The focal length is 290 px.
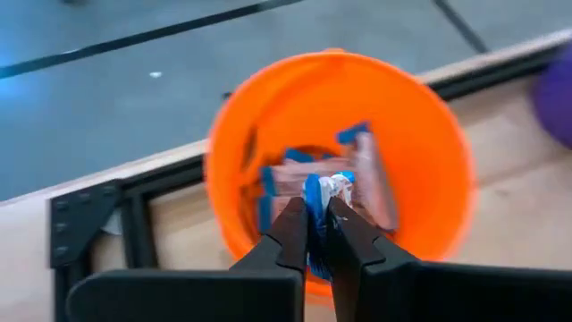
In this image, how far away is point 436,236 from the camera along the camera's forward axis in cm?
15.7

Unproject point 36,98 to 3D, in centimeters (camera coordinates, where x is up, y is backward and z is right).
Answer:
(31.7, -140.1, -123.2)

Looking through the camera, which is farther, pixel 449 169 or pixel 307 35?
pixel 307 35

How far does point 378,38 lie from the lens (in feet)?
4.969

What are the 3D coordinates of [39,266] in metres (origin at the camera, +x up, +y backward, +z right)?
(-0.087, -0.244, -0.211)

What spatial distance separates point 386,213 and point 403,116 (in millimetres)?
69

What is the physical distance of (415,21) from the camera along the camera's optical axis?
1.573m

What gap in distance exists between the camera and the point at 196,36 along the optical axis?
1543 millimetres

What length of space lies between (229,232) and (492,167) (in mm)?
267

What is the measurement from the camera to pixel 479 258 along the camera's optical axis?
0.801 feet

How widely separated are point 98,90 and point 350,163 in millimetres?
1572

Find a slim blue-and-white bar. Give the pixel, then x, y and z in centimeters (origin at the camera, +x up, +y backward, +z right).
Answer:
(315, 207), at (-1.4, -9.4, 0.9)

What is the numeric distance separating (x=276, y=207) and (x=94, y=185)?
0.162 meters

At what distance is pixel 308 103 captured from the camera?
22.2cm

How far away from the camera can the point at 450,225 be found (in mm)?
151

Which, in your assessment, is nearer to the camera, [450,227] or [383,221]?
[450,227]

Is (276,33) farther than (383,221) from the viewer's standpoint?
Yes

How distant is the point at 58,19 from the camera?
63.98 inches
